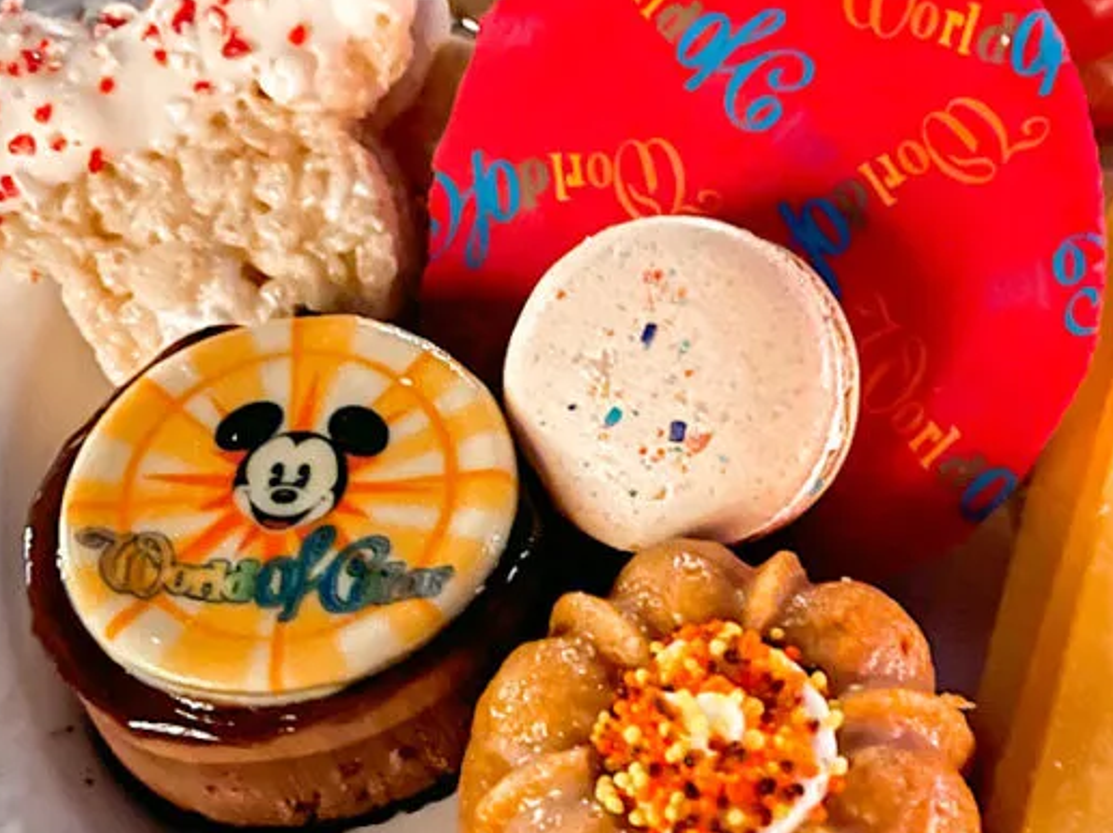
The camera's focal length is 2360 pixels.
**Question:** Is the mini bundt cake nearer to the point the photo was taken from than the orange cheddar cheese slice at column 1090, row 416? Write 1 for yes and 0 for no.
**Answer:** 1

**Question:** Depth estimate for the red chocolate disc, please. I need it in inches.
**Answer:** 10.1 inches

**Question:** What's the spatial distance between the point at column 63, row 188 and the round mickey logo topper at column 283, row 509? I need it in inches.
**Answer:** 1.8 inches

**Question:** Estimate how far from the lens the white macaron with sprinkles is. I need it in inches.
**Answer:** 9.5 inches

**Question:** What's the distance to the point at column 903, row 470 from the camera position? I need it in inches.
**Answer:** 10.0 inches

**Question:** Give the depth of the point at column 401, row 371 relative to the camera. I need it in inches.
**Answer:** 9.8 inches

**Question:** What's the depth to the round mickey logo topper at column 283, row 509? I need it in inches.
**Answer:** 9.5 inches

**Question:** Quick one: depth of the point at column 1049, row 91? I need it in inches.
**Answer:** 9.8 inches

